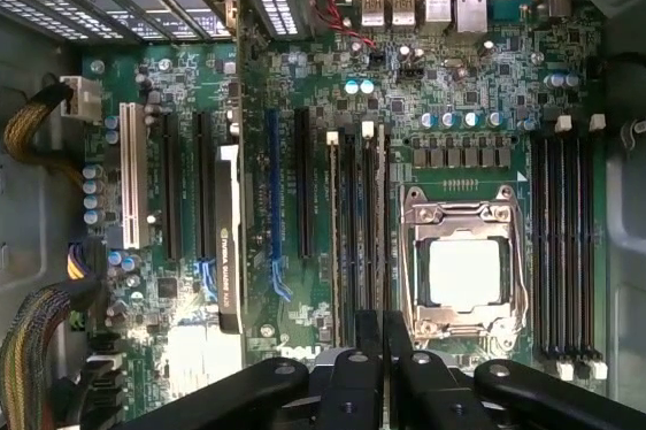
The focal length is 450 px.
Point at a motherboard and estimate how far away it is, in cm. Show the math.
Location: (281, 189)
Opposite edges: (86, 222), (603, 192)
Apparent size = sqrt((603 - 86)**2 + (222 - 192)**2) = 518 px
Physical size ~ 31.5 cm
Depth = focal length * physical size / apparent size = 450 * 31.5 / 518 = 27.4 cm
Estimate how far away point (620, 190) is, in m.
0.27
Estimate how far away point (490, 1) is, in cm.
26.2
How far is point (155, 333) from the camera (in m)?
0.28
